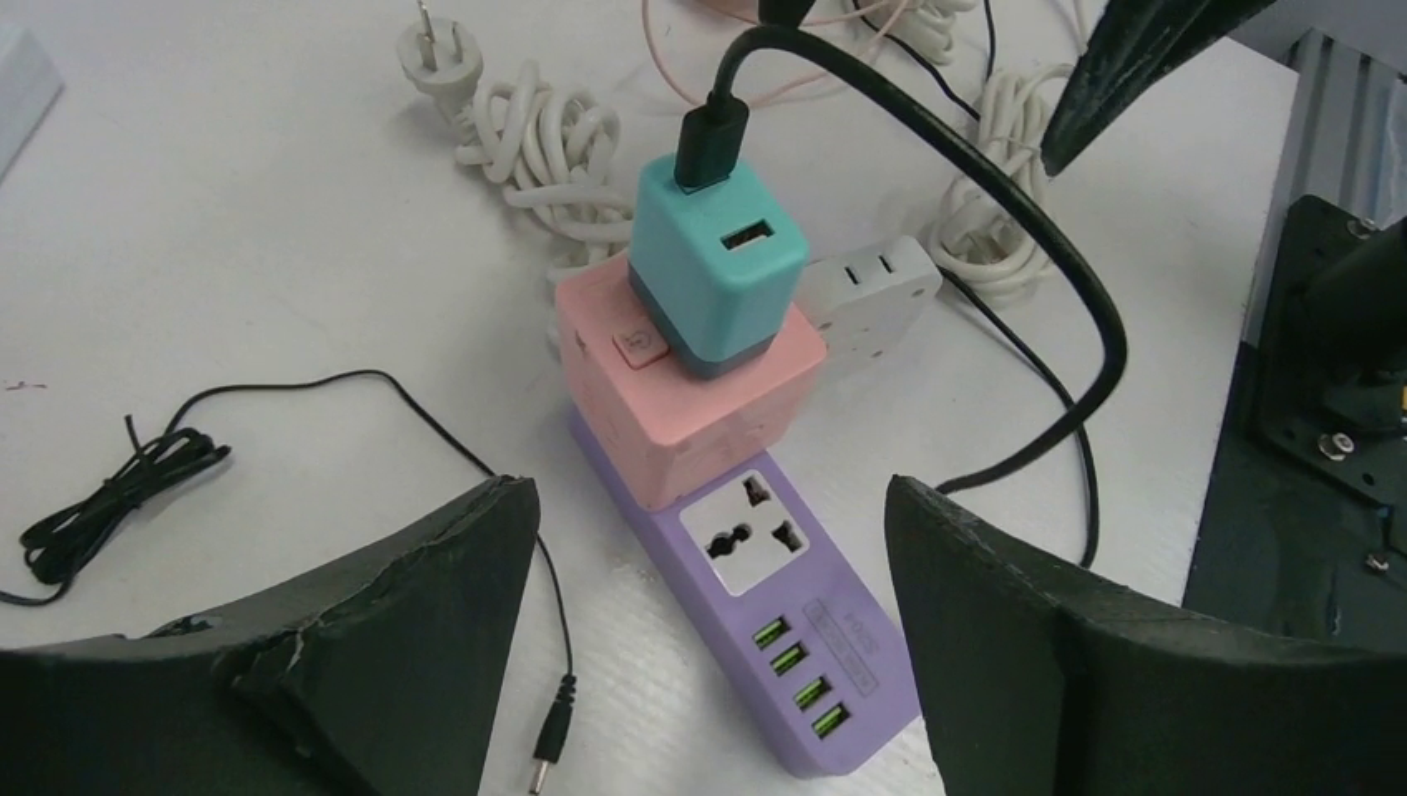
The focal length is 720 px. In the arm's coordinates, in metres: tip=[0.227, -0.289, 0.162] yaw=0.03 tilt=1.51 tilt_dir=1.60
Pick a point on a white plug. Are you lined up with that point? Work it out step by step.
White plug: pixel (866, 289)
Going straight down, the gripper lands at: (668, 665)
Error right in the picture ≈ 0.050 m
Error up in the picture ≈ 0.084 m
Picture right, in the arm's axes = (cos(yaw), sin(yaw)) = (cos(0.03), sin(0.03)) = (1.000, 0.030)
Picture up, in the arm's axes = (-sin(yaw), cos(yaw)) = (-0.030, 1.000)
Move = error right × picture right + error up × picture up = 0.050 × (1.000, 0.030) + 0.084 × (-0.030, 1.000) = (0.047, 0.086) m
Target = tip + move = (0.227, -0.289) + (0.047, 0.086) = (0.274, -0.203) m
Distance to move = √(0.047² + 0.086²) = 0.098 m
Lined up (within 0.02 m)? 0.098 ≥ 0.02, so no
